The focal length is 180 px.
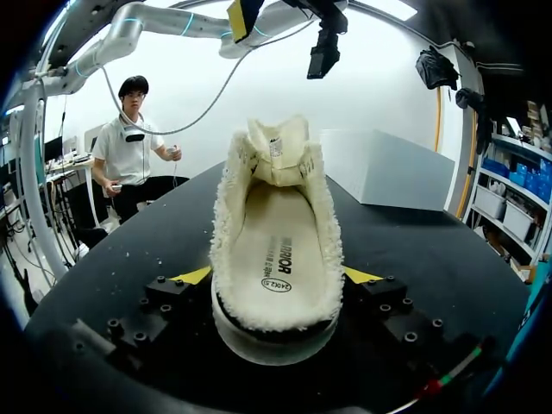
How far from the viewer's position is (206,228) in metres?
0.198

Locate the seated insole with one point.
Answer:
(276,254)

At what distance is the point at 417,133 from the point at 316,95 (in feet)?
3.144

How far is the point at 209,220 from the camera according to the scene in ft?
0.708

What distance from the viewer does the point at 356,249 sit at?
18.2cm

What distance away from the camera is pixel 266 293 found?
0.287ft

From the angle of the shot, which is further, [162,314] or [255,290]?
[255,290]

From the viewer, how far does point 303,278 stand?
0.331ft

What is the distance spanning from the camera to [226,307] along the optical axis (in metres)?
0.065

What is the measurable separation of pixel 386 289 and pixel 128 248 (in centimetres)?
21.7

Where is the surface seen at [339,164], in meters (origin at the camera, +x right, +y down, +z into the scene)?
(0.157, -0.104, 0.435)

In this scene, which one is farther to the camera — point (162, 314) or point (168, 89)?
point (168, 89)

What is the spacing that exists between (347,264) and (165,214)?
0.233m

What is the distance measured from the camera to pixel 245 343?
63 millimetres

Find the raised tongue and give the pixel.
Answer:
[278, 149]

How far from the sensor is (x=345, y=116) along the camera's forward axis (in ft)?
3.921

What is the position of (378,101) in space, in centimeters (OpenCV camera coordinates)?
(80.2, -82.8, 110.7)

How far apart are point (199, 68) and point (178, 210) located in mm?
1464

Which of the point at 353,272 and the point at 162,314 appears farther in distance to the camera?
the point at 353,272
